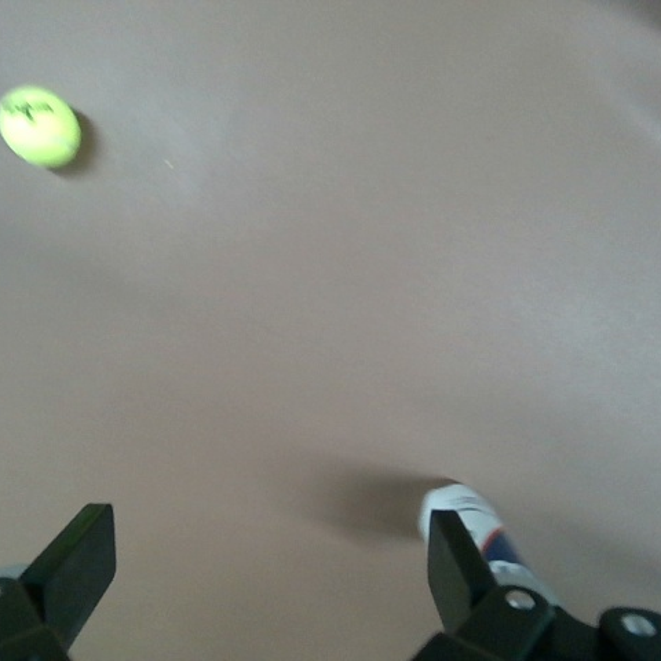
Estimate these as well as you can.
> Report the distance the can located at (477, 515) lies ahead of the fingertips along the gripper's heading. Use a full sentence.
Moving straight along its axis, the tool tip reaches the level of the can located at (477, 515) after 33.0 cm.
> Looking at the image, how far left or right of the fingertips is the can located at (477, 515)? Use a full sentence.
The arm's lateral step to align the jaws with the can located at (477, 515) is 17.2 cm to the right.
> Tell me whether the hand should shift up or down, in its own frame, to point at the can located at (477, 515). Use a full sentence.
In the gripper frame, pointing straight at the can located at (477, 515) requires the gripper to move down.
